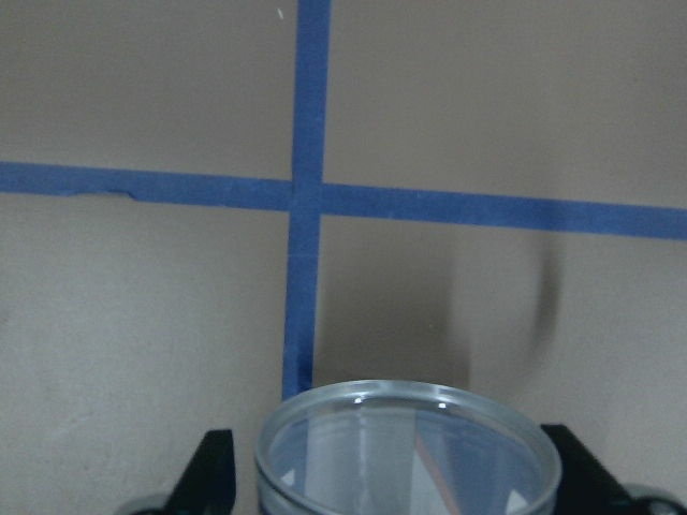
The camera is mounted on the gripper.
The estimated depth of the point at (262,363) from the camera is seventeen centimetres.
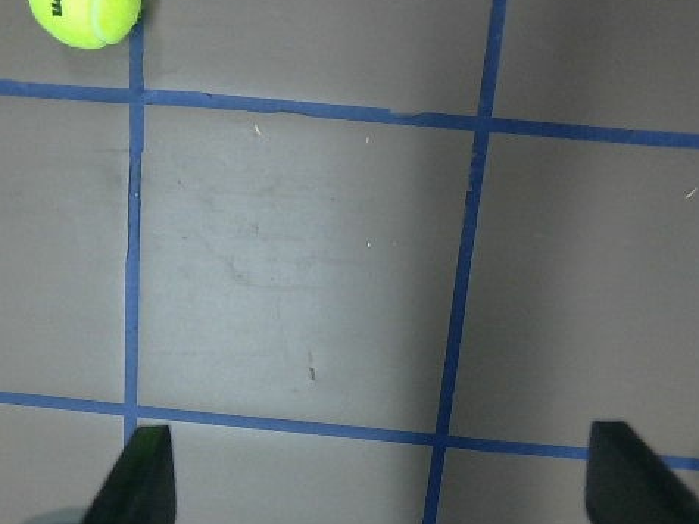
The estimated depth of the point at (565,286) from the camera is fifty centimetres.
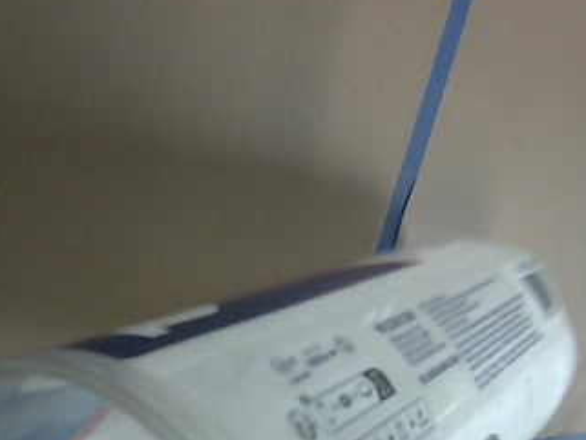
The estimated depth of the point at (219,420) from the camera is thirteen centimetres.
